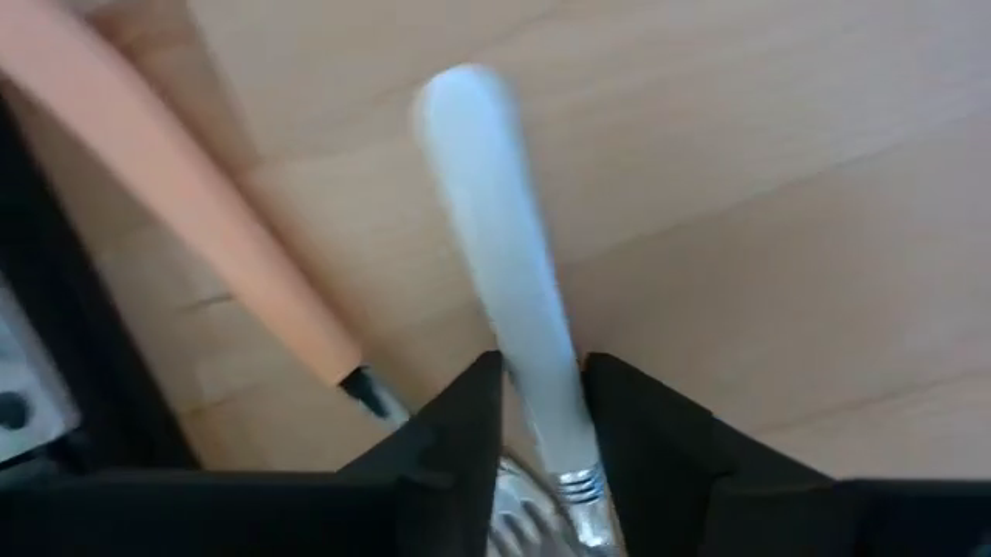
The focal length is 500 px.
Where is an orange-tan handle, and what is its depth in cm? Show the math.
Position in the image: (59, 61)
Endpoints: (152, 210), (205, 155)
Size in pixels = √((205 − 152)² + (210 − 155)²) = 76 px
Actual size ≈ 1.7 cm
Depth = focal length × actual size ÷ size in pixels = 500 × 1.7 ÷ 76 = 11.2 cm
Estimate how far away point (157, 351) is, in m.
0.137
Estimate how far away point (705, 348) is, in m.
0.112
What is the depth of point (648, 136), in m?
0.103
